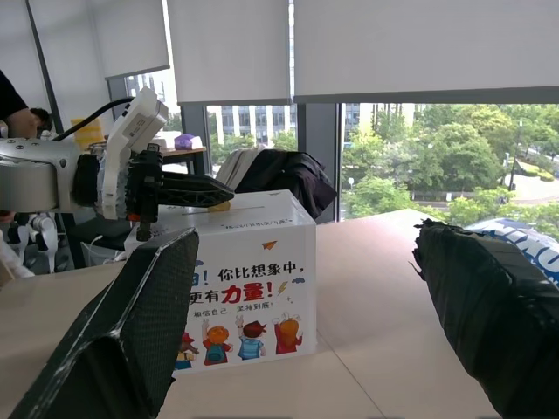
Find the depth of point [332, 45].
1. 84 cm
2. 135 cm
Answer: 1
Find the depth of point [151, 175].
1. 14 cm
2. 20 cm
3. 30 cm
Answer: 3
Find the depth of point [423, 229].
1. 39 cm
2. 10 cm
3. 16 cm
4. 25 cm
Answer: 2
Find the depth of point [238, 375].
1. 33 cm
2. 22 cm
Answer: 1
